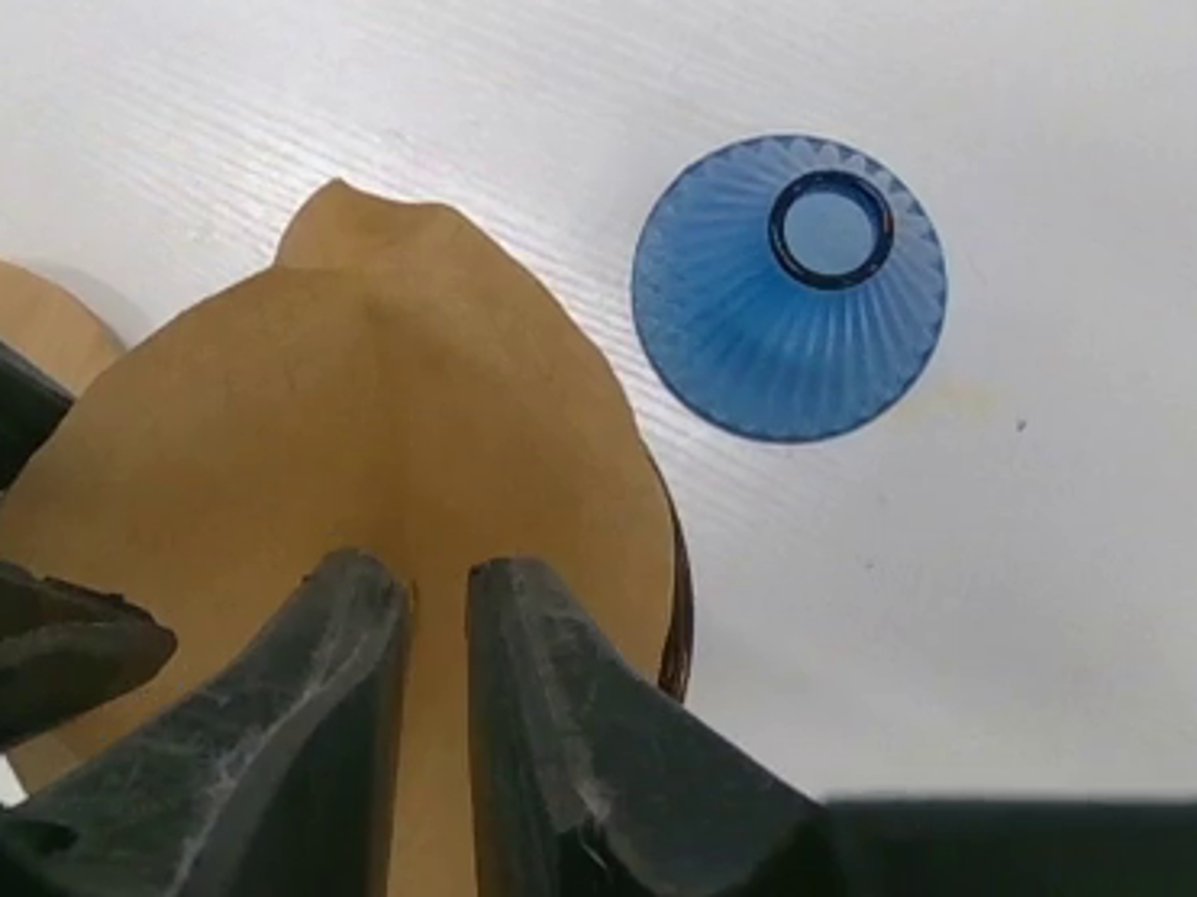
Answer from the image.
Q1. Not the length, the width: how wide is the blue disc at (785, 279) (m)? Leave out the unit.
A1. 0.092

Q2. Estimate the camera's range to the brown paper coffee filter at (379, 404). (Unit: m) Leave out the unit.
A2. 0.194

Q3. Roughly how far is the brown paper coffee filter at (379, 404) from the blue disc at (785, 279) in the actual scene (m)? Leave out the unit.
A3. 0.188

